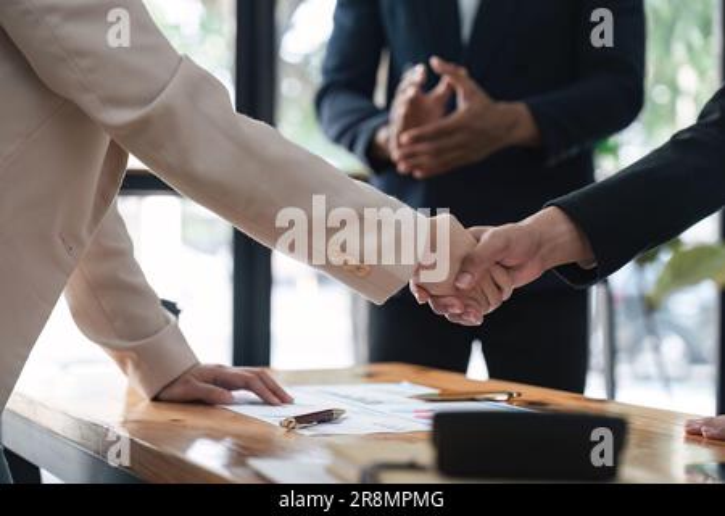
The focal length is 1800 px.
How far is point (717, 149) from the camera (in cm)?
259.2
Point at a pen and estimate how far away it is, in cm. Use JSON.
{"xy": [469, 397], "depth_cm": 263.7}
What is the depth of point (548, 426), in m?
1.921
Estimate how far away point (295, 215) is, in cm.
235.7
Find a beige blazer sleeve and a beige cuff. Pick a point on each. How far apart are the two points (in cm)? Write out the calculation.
Beige blazer sleeve: at (126, 312), depth ≈ 269.8 cm
Beige cuff: at (155, 360), depth ≈ 265.6 cm
Offset across the image ≈ 8.5 cm
Depth offset = 269.8 - 265.6 = 4.2 cm
Total distance = √(offset across the image² + depth offset²) = √(8.5² + 4.2²) = 9.5 cm
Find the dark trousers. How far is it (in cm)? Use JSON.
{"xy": [501, 336], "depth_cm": 321.5}
